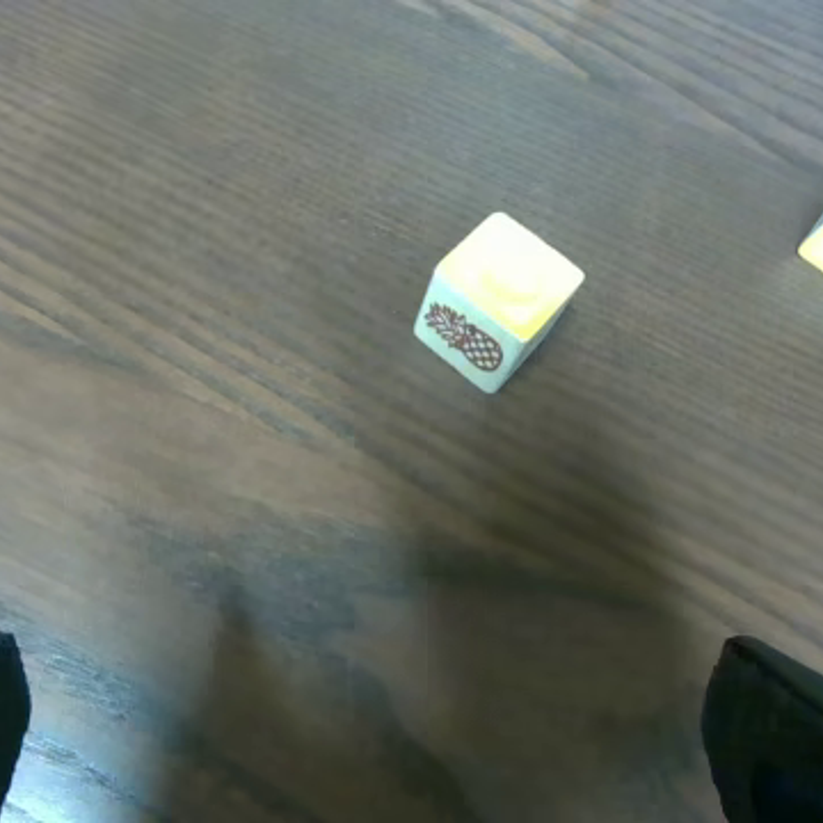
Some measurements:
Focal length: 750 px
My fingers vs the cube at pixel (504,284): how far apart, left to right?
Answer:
Right 3.6 centimeters
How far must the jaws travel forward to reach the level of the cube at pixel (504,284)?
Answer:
10.8 centimeters
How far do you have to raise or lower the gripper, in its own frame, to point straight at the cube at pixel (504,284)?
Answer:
Up 2.0 centimeters
